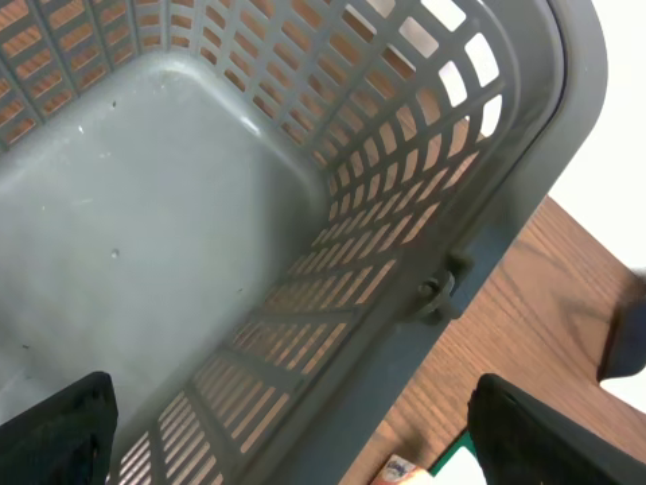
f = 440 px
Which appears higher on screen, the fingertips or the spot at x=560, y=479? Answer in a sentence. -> The fingertips are higher in the 2D image.
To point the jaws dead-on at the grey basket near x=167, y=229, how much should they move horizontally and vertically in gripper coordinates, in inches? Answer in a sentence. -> In the tool frame, pointing the fingers straight at the grey basket near x=167, y=229 calls for a shift of 4.2 inches to the left and 3.2 inches down.
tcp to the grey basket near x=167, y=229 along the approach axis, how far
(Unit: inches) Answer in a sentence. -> Counting only the direction the gripper points, the grey basket near x=167, y=229 is ahead of the jaw tips by 10.7 inches.
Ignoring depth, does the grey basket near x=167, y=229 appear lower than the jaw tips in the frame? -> No.
